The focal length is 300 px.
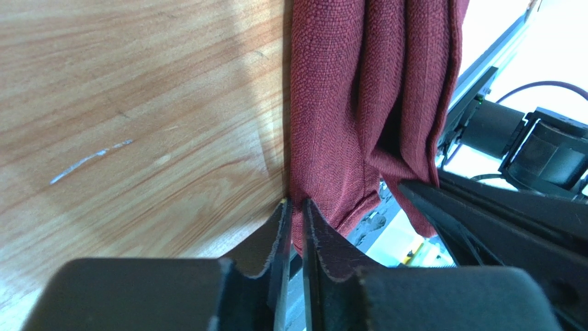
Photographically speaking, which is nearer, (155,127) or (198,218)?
(155,127)

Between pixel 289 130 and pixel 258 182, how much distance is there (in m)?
0.025

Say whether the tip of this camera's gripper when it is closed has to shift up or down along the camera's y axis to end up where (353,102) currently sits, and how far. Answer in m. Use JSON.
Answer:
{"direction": "up", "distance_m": 0.048}

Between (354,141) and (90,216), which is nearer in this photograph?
(90,216)

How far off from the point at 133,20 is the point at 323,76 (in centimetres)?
6.2

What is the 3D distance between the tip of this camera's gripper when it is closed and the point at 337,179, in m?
0.026

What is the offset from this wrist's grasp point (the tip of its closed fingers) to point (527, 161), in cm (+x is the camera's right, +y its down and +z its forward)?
(25.6, -2.7, 18.0)

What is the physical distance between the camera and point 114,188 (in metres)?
0.077

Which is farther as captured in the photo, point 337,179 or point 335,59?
point 337,179

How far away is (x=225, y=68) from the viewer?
0.282ft

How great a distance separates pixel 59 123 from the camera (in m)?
0.061

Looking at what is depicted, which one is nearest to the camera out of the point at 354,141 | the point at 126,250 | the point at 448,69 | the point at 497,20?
the point at 126,250

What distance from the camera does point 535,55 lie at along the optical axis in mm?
573

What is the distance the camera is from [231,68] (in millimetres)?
88

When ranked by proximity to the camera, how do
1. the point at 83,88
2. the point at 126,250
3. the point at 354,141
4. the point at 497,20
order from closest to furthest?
the point at 83,88 < the point at 126,250 < the point at 354,141 < the point at 497,20

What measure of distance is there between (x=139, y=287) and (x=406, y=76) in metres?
0.116

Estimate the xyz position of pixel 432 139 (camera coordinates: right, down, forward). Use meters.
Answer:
(0.060, -0.013, 0.133)

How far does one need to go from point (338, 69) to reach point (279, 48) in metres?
0.023

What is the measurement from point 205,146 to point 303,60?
43 mm

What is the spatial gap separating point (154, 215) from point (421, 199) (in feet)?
0.384

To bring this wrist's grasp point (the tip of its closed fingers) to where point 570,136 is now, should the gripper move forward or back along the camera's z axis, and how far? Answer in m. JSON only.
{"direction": "forward", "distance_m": 0.149}

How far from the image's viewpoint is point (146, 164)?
81 millimetres

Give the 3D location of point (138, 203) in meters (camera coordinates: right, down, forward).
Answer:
(-0.046, 0.010, 0.085)

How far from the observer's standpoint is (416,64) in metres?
0.111

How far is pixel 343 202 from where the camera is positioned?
0.179 metres

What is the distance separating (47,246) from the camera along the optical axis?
0.233 feet

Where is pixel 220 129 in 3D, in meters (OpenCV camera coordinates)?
(-0.025, -0.012, 0.096)
